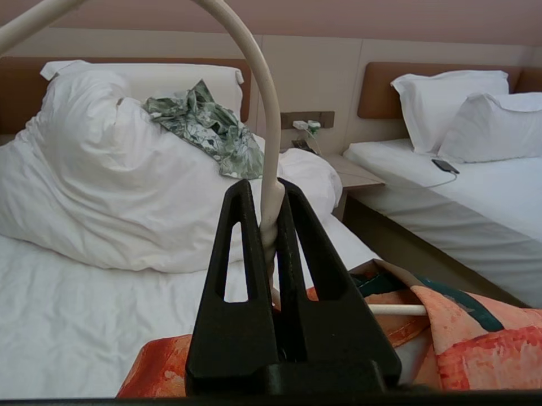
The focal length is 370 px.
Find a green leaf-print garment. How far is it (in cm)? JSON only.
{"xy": [207, 126], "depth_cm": 96.9}
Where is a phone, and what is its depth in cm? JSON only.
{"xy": [444, 165], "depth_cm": 170.0}
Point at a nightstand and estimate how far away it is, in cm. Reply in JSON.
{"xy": [354, 178], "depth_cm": 175.7}
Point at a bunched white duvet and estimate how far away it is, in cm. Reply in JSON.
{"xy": [95, 186], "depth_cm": 90.7}
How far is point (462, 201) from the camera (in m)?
1.414
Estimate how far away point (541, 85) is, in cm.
211.8
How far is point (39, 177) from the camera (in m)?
0.966
